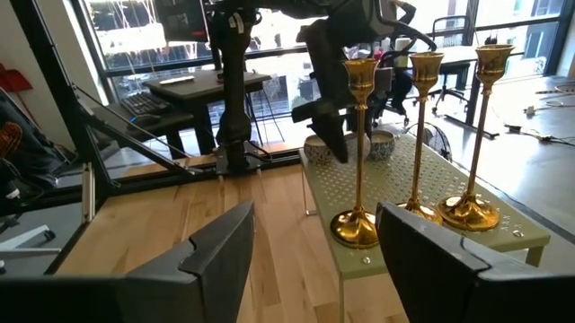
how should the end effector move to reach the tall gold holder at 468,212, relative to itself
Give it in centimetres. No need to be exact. right: 19 centimetres, down: 12 centimetres and forward: 20 centimetres
